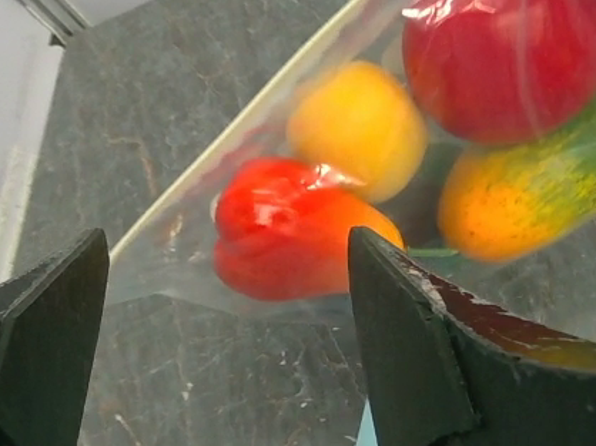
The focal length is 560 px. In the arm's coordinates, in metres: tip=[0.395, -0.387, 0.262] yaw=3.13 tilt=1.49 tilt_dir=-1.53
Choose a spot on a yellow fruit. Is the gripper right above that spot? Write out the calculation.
Yellow fruit: pixel (357, 124)
Going straight down, the gripper lands at: (438, 401)
Gap right in the image ≈ 0.022 m, ignoring height (the point only appears left of the landing spot because of the viewpoint)
Gap up in the image ≈ 0.080 m
Image right, in the arm's axes = (cos(yaw), sin(yaw)) = (cos(3.13), sin(3.13)) = (-1.000, 0.012)
Image up, in the arm's axes = (-sin(yaw), cos(yaw)) = (-0.012, -1.000)
Move = gap right · image right + gap up · image up = 0.022 · (-1.000, 0.012) + 0.080 · (-0.012, -1.000) = (-0.023, -0.080) m
Goal = tip + move = (0.395, -0.387) + (-0.023, -0.080) = (0.372, -0.467) m
Length of the move = √((-0.023)² + (-0.080)²) = 0.083 m
Lined up (within 0.02 m)? 0.083 ≥ 0.02, so no
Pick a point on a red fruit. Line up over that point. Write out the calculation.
Red fruit: pixel (508, 39)
Going straight down, the gripper lands at: (438, 401)
Gap right in the image ≈ 0.086 m
Gap up in the image ≈ 0.088 m
Image right, in the arm's axes = (cos(yaw), sin(yaw)) = (cos(3.13), sin(3.13)) = (-1.000, 0.012)
Image up, in the arm's axes = (-sin(yaw), cos(yaw)) = (-0.012, -1.000)
Move = gap right · image right + gap up · image up = 0.086 · (-1.000, 0.012) + 0.088 · (-0.012, -1.000) = (-0.087, -0.087) m
Goal = tip + move = (0.395, -0.387) + (-0.087, -0.087) = (0.308, -0.474) m
Length of the move = √((-0.087)² + (-0.087)²) = 0.123 m
Already lined up (within 0.02 m)? 0.123 ≥ 0.02, so no
